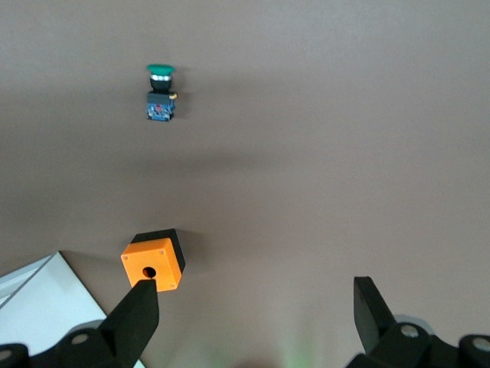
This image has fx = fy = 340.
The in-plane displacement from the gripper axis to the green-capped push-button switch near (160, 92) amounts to 158 millimeters to the left and 122 millimeters up.
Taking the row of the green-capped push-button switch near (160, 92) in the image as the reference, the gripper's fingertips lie below it.
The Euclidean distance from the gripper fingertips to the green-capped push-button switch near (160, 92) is 393 millimeters.
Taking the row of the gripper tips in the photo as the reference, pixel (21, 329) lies below it.
